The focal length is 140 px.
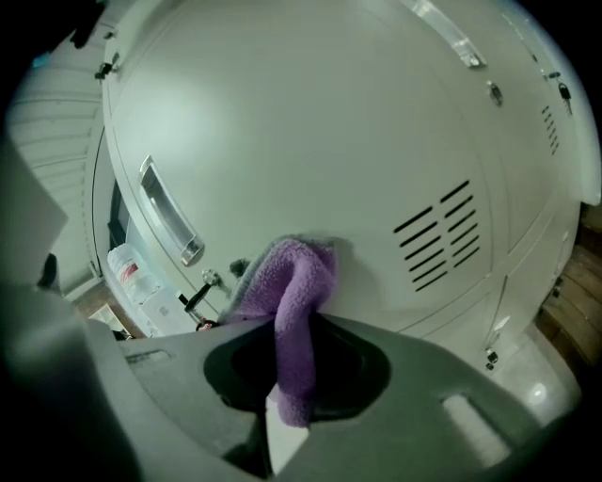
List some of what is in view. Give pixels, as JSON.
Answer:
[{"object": "locker door", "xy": [309, 131]}, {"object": "purple cloth", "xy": [293, 288]}]

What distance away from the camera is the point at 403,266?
0.603 feet

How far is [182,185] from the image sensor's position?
195 millimetres

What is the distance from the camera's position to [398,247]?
0.571 ft

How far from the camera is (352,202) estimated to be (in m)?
0.164

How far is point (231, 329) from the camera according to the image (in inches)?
2.71

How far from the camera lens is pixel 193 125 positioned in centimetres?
15.0

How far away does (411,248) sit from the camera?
170mm
